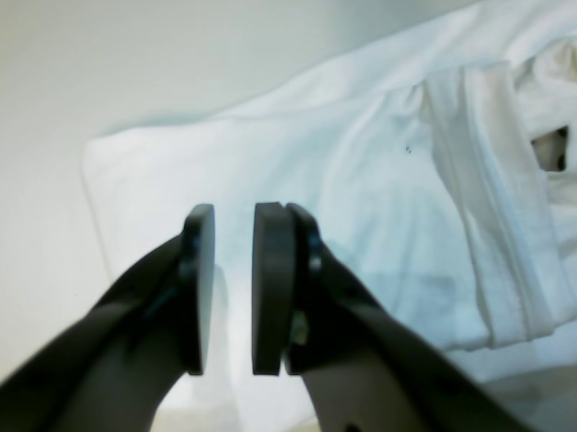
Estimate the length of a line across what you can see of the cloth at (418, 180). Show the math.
True span ≈ 19.7 cm
Opposite edges: (377, 41), (479, 380)
Span in the image = √((479 − 377)² + (380 − 41)²) = 354 px
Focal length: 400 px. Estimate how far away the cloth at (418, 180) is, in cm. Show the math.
Distance = focal length × true span ÷ span in the image = 400 × 19.7 ÷ 354 = 22.3 cm
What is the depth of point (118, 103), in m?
0.219
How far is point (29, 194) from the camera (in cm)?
21.2
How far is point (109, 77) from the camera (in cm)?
22.0
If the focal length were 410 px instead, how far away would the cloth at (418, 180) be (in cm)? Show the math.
Distance = focal length × true span ÷ span in the image = 410 × 19.7 ÷ 354 = 22.8 cm
